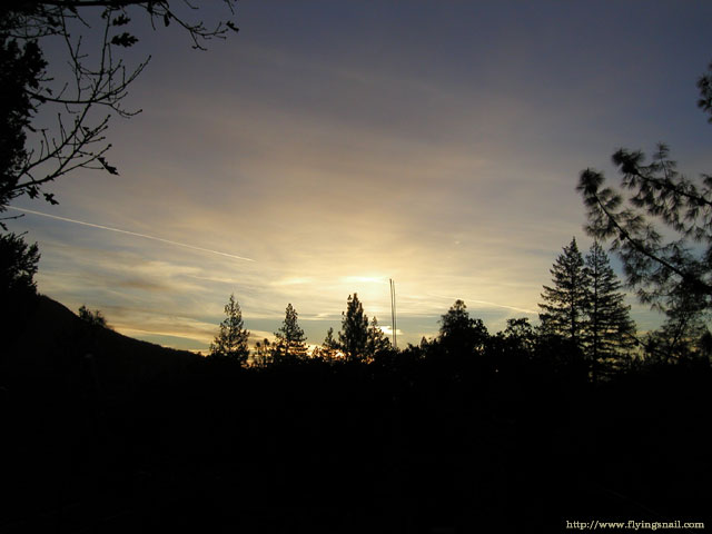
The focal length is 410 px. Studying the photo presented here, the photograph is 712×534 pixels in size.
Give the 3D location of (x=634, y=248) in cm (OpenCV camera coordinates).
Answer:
(786, -52, 1170)

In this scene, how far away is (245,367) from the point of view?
11.1 metres

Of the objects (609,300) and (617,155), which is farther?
(609,300)

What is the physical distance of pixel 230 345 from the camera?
47688mm

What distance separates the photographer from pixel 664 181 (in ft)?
37.0

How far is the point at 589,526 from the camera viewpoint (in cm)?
596

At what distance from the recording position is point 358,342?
46594 millimetres

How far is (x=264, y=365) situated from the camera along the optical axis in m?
11.2

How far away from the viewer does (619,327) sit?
3944 cm

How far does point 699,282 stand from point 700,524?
21.8 ft

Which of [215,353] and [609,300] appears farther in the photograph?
[609,300]

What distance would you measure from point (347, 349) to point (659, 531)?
134 feet

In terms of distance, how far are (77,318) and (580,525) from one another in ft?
187

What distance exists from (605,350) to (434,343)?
36.2m

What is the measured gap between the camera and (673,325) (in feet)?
40.9

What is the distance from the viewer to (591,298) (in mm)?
40750

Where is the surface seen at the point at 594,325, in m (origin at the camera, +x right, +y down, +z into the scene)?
(23.27, 5.69, 40.44)

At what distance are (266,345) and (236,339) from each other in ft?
24.6

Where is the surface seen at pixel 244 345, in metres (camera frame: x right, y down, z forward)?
(-12.96, 9.09, 48.06)

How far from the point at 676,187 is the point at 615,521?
361 inches
